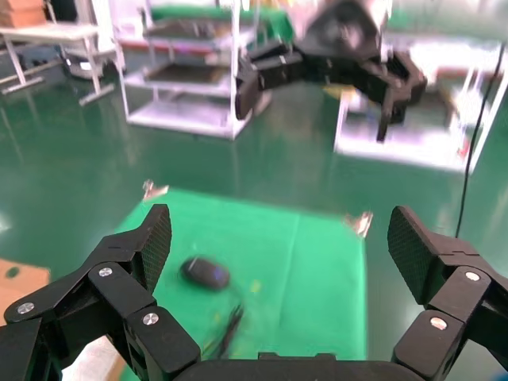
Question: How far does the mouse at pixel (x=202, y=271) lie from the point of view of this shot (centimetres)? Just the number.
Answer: 67.0

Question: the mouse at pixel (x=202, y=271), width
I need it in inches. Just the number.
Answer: 2.0

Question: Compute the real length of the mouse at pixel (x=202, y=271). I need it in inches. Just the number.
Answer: 3.9

